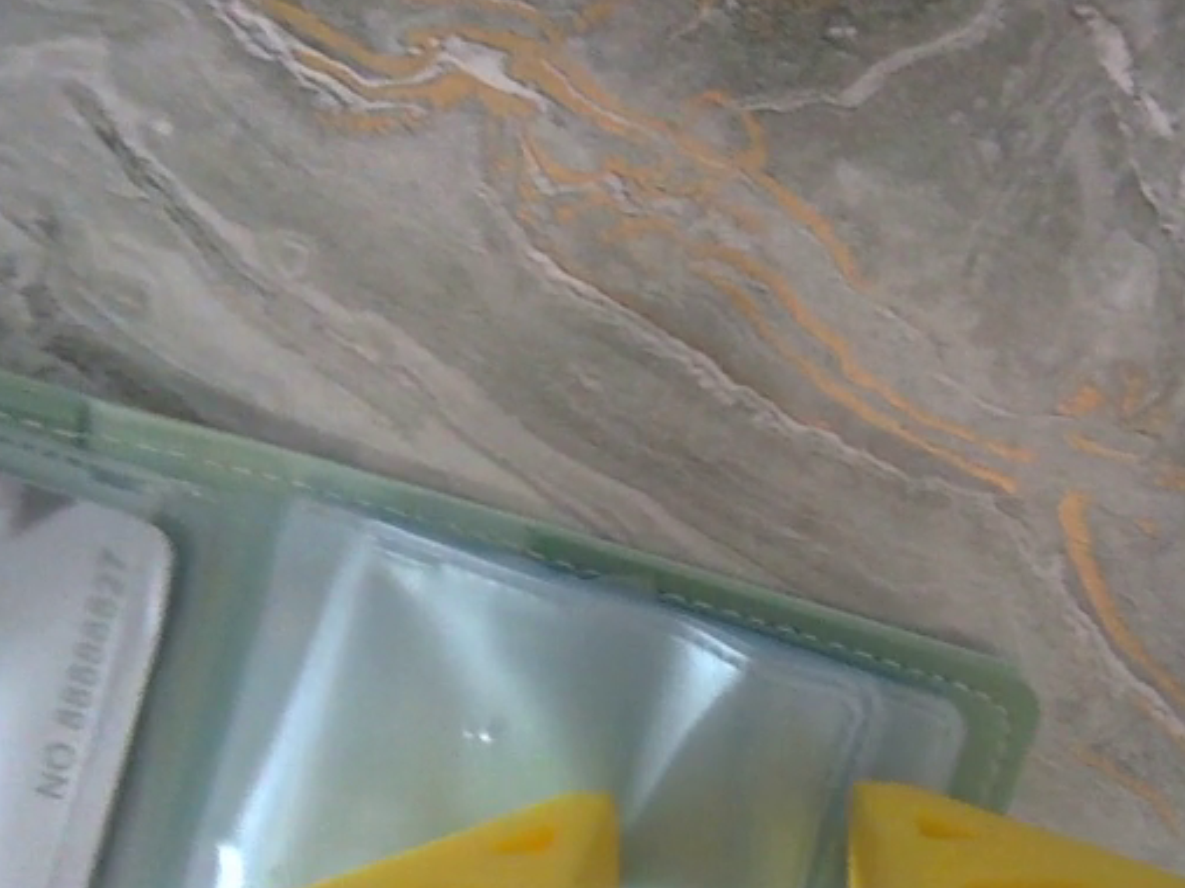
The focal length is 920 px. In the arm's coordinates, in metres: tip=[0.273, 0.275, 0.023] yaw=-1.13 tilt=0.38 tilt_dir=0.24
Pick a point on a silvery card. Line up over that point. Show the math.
Silvery card: pixel (45, 699)
Going straight down, the gripper lands at: (731, 810)
Offset right in the image ≈ -0.068 m
Offset up in the image ≈ 0.015 m
Image right, in the arm's axes = (cos(yaw), sin(yaw)) = (cos(-1.13), sin(-1.13)) = (0.427, -0.904)
Image up, in the arm's axes = (-sin(yaw), cos(yaw)) = (0.904, 0.427)
Move = offset right · image right + offset up · image up = -0.068 · (0.427, -0.904) + 0.015 · (0.904, 0.427) = (-0.015, 0.068) m
Target = tip + move = (0.273, 0.275) + (-0.015, 0.068) = (0.258, 0.343) m
Length of the move = √((-0.015)² + 0.068²) = 0.070 m
Lined up before moving (within 0.02 m)? 0.070 ≥ 0.02, so no
